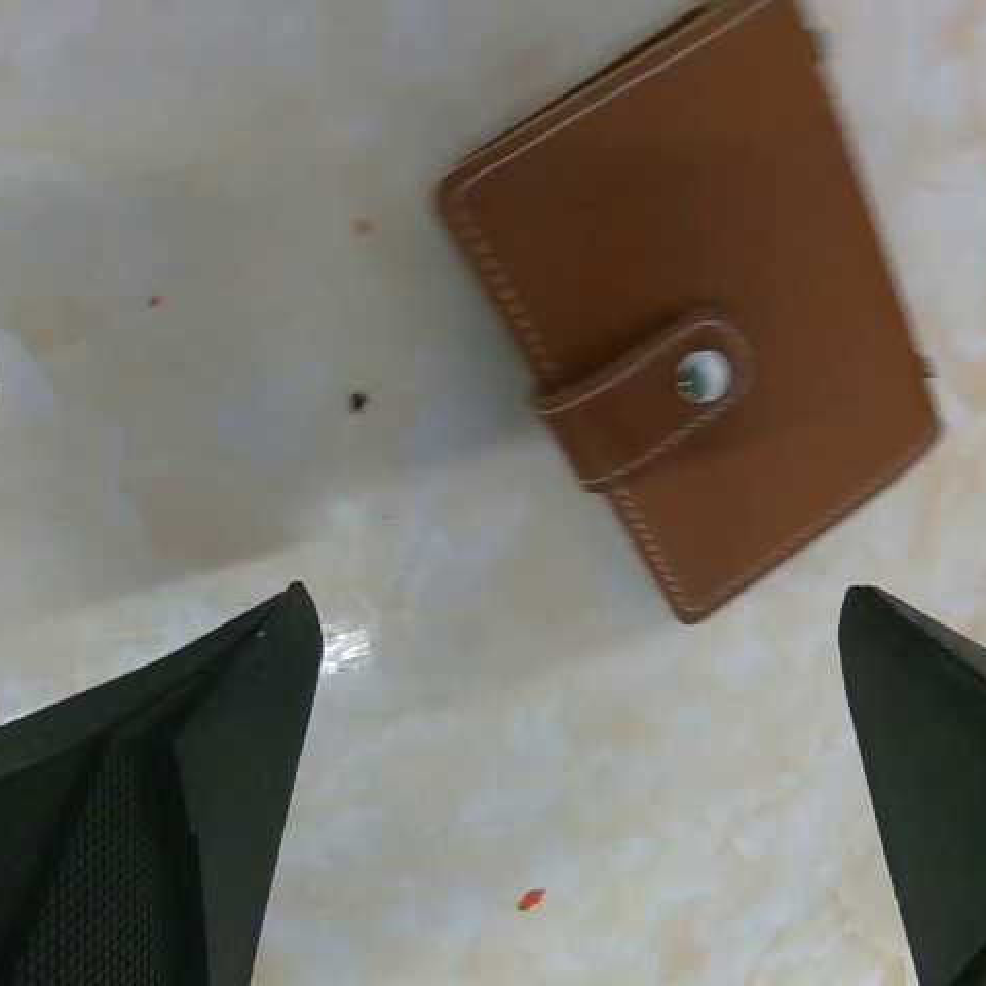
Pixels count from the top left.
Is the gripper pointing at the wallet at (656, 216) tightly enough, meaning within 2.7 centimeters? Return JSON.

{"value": false}

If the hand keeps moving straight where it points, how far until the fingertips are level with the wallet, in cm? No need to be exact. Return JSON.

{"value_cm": 5}

